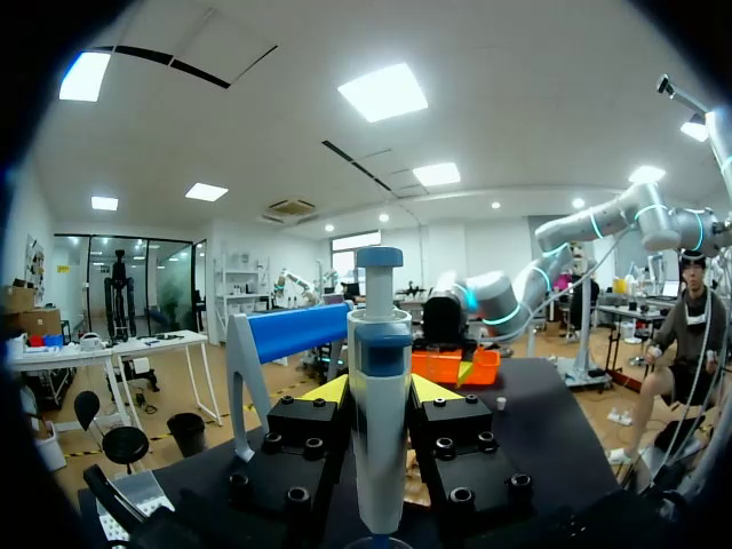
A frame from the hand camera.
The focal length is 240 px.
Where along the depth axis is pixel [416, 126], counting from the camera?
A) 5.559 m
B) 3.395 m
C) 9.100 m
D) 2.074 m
D
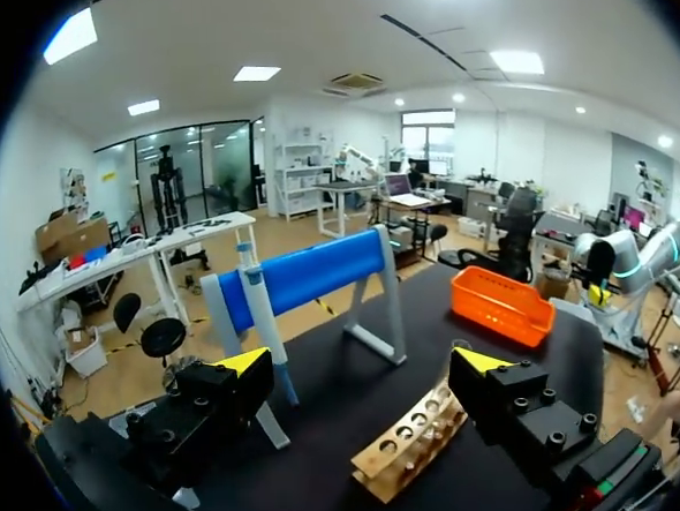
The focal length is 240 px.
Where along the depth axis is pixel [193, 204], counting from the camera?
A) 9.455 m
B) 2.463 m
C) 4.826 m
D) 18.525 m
C
